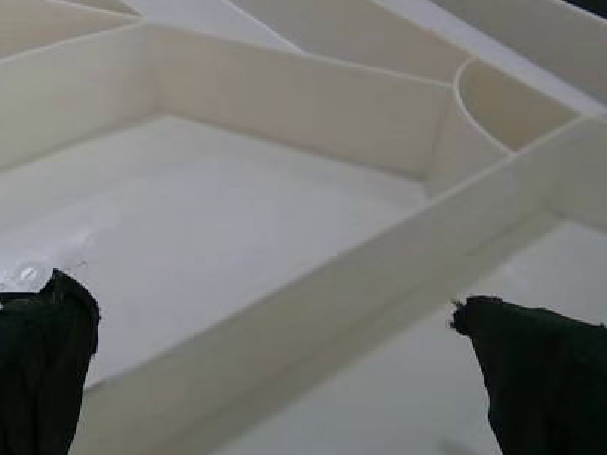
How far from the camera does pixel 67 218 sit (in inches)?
7.20

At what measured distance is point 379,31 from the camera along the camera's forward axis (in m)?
0.236

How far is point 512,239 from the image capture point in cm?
18.3

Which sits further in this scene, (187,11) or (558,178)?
(187,11)

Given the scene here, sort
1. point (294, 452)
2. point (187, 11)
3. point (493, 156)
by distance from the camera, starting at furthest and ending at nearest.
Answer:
1. point (187, 11)
2. point (493, 156)
3. point (294, 452)

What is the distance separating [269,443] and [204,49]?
5.41 inches

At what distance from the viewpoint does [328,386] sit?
143mm

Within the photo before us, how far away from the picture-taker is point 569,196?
188mm

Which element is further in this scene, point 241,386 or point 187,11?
point 187,11

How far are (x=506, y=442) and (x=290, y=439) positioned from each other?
0.176 ft

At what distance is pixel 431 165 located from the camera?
19.9 cm

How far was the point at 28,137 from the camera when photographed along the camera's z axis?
0.656 feet

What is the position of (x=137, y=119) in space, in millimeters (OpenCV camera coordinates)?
(-61, -40, 217)

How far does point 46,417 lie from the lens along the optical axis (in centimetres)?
7.8

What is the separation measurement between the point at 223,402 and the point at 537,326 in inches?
3.03

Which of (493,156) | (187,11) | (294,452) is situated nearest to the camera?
(294,452)

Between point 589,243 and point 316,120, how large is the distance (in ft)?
0.300

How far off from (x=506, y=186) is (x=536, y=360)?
0.314ft

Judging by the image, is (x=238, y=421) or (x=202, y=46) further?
(x=202, y=46)

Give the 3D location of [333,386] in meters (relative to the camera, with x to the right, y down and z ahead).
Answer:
(0.007, 0.037, 0.143)

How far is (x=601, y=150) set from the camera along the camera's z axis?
0.178 metres

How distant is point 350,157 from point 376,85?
0.026m

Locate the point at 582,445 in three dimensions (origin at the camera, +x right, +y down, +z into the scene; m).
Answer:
(0.034, 0.027, 0.077)
